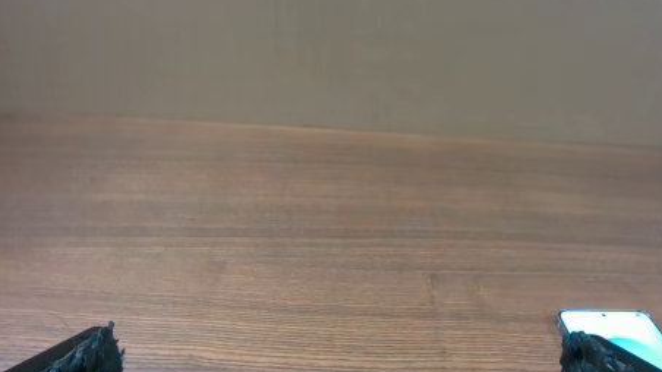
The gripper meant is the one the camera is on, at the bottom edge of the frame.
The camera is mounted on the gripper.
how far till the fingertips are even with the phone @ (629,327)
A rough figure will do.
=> Roughly 0.19m
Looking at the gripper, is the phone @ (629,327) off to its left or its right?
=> Right
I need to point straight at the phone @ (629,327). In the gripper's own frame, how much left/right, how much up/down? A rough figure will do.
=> Right: 0.20m and down: 0.16m
